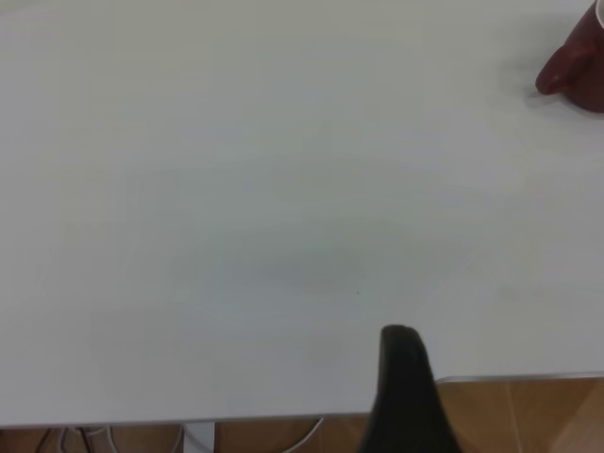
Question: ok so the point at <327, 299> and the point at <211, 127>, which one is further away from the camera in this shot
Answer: the point at <211, 127>

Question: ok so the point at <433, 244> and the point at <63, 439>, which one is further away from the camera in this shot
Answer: the point at <63, 439>

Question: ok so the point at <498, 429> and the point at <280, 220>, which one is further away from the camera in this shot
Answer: the point at <498, 429>

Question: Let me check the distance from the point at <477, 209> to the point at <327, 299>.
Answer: about 15.6 cm

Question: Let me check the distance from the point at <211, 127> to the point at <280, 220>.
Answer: about 12.2 cm

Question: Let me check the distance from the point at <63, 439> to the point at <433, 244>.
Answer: about 96.4 cm

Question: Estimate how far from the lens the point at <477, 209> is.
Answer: about 50.8 cm

